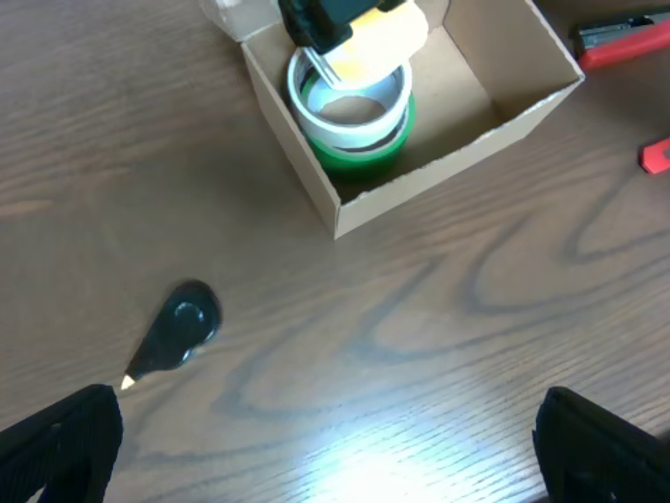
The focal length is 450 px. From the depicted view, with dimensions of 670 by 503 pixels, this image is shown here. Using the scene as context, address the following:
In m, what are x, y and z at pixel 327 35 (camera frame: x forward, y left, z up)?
(0.215, 0.004, 0.103)

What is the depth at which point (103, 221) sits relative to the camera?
0.379 meters

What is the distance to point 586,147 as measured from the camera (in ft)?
1.309

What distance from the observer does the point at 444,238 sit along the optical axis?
1.250ft

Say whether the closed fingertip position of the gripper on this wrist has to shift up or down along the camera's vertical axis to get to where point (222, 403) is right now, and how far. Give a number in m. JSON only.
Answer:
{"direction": "down", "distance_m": 0.085}

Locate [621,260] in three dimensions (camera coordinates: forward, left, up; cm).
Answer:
(38.0, -23.9, -0.8)

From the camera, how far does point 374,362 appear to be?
0.361 metres

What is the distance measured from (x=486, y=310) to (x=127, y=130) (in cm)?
34.4

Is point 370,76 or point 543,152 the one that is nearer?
point 370,76

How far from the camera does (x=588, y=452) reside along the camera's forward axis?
0.258ft

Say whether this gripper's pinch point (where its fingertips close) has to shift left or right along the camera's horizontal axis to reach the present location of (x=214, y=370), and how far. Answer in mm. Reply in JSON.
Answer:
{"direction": "left", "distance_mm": 93}

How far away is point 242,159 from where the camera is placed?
0.392m

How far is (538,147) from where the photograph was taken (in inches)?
15.68

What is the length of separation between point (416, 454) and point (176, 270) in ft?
0.790

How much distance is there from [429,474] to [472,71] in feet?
1.122

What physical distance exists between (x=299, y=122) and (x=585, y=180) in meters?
0.252

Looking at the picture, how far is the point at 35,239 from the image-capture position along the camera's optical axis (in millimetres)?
375

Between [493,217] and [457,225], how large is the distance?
0.032 m

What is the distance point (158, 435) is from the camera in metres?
0.348

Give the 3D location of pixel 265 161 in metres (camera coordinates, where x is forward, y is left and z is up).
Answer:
(0.392, 0.060, 0.078)

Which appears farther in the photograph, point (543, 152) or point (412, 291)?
point (543, 152)

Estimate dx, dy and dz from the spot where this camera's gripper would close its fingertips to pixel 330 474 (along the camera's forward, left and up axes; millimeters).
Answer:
(250, 1, -136)

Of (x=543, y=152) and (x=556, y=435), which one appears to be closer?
(x=556, y=435)

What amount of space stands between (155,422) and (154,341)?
0.209 feet

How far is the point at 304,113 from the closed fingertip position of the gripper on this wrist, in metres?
0.247

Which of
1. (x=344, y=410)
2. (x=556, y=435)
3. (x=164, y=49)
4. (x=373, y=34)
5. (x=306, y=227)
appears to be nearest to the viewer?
(x=556, y=435)

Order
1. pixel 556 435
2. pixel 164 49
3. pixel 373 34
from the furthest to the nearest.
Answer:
pixel 164 49
pixel 373 34
pixel 556 435
